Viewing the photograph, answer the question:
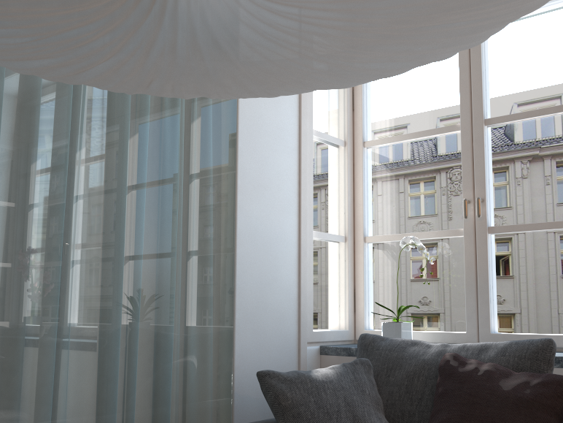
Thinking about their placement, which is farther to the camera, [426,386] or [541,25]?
[541,25]

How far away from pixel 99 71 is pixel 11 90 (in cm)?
89

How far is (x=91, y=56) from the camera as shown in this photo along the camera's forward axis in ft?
4.04

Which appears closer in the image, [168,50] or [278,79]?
[168,50]

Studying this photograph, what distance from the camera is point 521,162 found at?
59.0m

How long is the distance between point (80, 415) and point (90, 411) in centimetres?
4

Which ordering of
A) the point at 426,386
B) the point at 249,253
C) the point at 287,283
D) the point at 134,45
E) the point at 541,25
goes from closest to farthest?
the point at 134,45
the point at 426,386
the point at 249,253
the point at 287,283
the point at 541,25

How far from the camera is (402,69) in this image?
139 cm

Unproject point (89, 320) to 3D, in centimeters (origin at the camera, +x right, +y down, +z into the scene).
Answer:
(-66, 37, 219)

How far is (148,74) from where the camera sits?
132 centimetres

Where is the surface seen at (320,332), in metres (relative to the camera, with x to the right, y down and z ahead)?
(0.20, 0.60, 3.22)

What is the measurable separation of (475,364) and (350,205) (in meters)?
1.40

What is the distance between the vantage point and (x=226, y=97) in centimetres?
154

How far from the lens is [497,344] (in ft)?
7.94

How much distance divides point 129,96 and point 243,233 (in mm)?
784

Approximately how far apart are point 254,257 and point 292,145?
64 centimetres

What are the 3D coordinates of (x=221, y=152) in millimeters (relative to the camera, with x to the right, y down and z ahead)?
(-259, -253, 2786)

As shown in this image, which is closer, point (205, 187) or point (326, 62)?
point (326, 62)

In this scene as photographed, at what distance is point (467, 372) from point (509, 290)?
60168mm

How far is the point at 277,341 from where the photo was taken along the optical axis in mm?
2960

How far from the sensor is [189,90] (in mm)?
1447

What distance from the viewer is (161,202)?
250 cm

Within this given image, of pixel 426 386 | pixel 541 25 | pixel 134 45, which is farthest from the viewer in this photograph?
pixel 541 25
